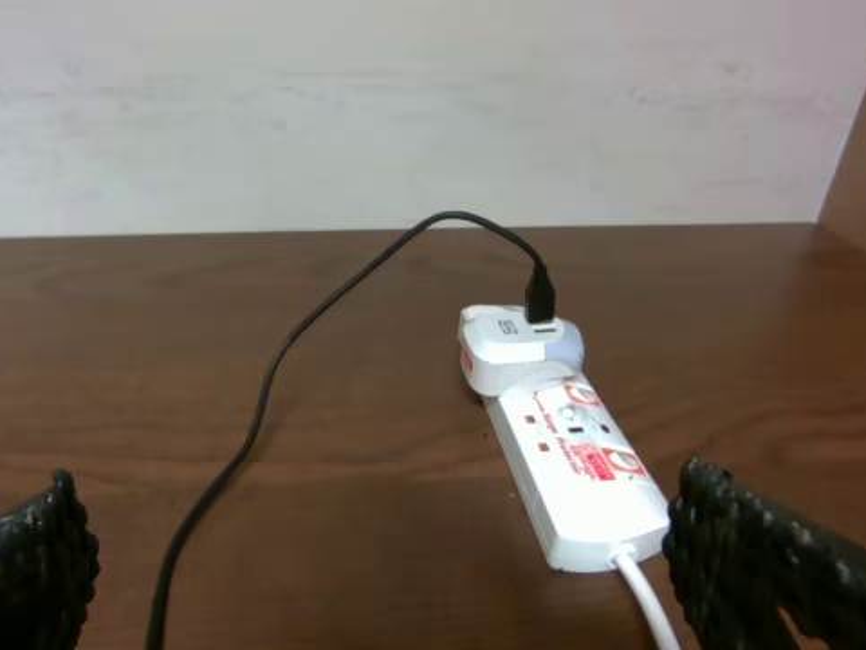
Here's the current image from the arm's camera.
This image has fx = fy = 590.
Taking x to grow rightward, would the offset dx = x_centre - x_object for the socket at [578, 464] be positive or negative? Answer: negative
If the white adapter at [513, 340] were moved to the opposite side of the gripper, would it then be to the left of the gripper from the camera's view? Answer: yes
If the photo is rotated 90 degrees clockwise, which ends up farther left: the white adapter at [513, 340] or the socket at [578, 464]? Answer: the socket
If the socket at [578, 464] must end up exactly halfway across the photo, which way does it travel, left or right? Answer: left
